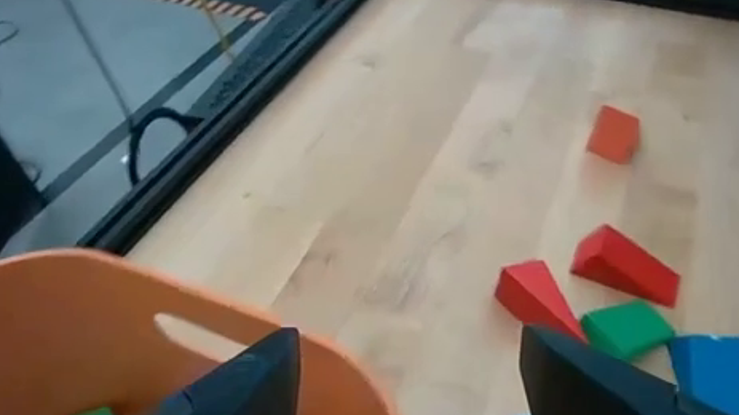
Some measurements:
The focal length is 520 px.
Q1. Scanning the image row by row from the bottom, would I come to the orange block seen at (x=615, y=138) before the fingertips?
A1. No.

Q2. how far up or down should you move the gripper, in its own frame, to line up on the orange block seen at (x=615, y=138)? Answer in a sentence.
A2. In the wrist camera image, the vertical offset of the orange block seen at (x=615, y=138) from the gripper's pointing line is 0.6 inches up.

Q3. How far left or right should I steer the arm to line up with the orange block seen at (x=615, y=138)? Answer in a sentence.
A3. To line the gripper up with the orange block seen at (x=615, y=138), it needs to move 7.1 inches right.

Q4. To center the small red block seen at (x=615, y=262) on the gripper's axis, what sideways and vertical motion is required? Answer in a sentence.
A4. In the gripper's frame, pointing the fingers straight at the small red block seen at (x=615, y=262) calls for a shift of 5.7 inches right and 1.9 inches down.

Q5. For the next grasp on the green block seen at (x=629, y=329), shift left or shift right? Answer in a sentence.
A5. Relative to the gripper, the green block seen at (x=629, y=329) is on the right.

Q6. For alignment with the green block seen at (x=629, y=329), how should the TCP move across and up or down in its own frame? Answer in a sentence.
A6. Aligning the claw with the green block seen at (x=629, y=329) in gripper coordinates takes 5.5 inches right and 3.0 inches down.

